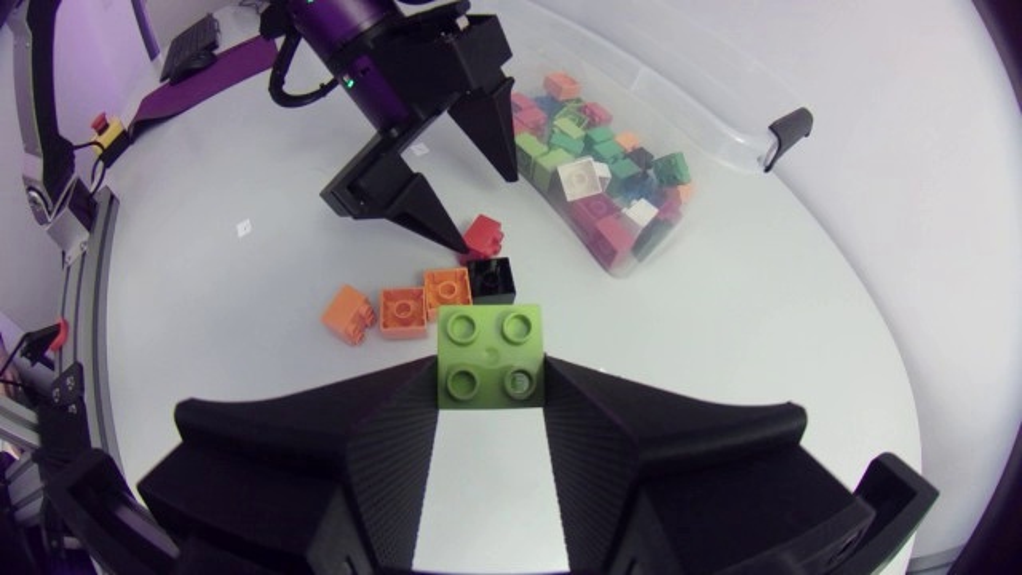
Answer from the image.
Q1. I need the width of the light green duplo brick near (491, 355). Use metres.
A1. around 0.029 m

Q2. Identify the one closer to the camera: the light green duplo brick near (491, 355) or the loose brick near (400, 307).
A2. the light green duplo brick

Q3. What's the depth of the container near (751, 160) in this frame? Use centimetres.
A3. around 13.9 cm

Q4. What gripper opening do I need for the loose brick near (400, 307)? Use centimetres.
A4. around 3.2 cm

